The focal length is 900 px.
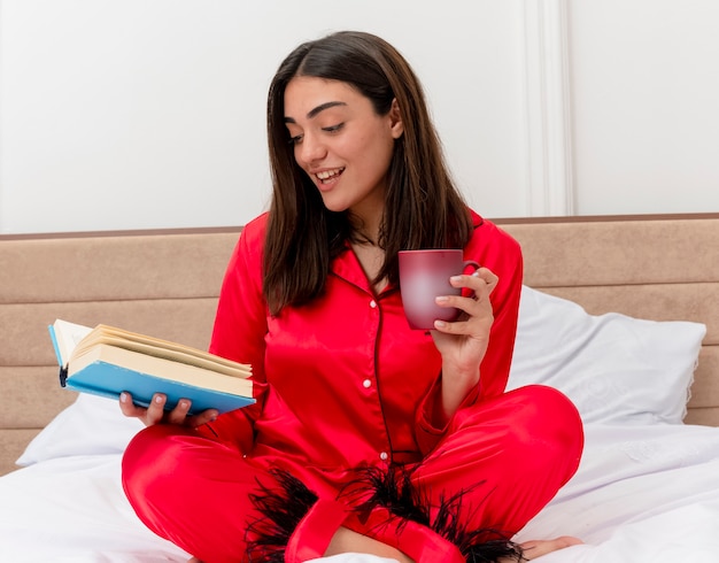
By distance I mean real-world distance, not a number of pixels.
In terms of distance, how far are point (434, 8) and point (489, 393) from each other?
144 centimetres

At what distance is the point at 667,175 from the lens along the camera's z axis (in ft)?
8.80

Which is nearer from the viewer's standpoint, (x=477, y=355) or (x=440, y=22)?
(x=477, y=355)

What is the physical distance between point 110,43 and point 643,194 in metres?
1.65

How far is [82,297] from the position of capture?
2.55 metres

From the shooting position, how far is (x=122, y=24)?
2684 mm

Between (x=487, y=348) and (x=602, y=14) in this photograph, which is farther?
(x=602, y=14)

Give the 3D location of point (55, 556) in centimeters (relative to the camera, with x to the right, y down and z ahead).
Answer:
(-47, 42, 138)

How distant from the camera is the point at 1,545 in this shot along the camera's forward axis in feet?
4.72

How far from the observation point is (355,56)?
1.61 metres

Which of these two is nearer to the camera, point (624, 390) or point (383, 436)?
point (383, 436)

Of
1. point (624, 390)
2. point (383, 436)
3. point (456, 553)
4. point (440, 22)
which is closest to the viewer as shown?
point (456, 553)

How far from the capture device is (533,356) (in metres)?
2.31

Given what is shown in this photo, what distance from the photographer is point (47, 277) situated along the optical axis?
2.55 meters

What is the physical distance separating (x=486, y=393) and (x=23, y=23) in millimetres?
1892

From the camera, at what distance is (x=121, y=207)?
2.69 metres

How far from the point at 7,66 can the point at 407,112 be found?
62.8 inches

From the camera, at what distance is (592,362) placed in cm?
229

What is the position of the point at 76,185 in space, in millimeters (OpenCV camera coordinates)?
(-846, -287, 2697)

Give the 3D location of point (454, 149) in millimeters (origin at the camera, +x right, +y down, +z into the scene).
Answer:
(282, -391, 2684)

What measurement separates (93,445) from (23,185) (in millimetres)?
985

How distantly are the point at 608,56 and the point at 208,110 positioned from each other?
1.20m

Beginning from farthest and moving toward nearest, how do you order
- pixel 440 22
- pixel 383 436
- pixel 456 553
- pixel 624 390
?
pixel 440 22
pixel 624 390
pixel 383 436
pixel 456 553
